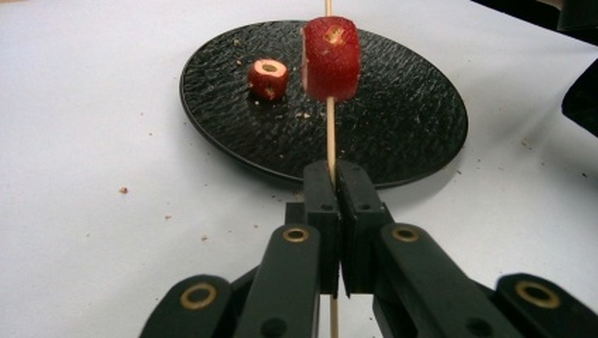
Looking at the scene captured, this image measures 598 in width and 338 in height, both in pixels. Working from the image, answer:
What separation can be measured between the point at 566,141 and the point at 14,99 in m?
0.42

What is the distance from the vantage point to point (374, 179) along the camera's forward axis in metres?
0.17

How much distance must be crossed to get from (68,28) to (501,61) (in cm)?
44.4

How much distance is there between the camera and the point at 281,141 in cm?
19.3

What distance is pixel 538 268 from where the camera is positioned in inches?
6.49

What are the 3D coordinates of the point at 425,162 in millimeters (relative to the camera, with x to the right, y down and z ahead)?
(76, -4, 183)

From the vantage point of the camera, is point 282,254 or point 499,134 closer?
point 282,254

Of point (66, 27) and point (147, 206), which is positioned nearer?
point (147, 206)

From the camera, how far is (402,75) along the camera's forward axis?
0.857 ft

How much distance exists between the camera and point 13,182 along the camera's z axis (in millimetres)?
167

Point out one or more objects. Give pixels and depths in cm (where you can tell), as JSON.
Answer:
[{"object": "red fruit chunk", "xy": [329, 57], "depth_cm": 8.5}, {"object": "thin wooden skewer", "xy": [329, 133]}]

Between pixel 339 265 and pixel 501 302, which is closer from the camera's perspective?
pixel 501 302

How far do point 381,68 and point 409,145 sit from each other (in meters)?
0.10

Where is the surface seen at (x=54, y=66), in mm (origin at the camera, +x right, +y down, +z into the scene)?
(-196, -82, 242)

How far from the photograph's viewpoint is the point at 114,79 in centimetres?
23.9

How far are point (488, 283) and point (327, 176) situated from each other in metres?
0.12

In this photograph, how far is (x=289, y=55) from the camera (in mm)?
272

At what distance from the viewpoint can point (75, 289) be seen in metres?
0.13
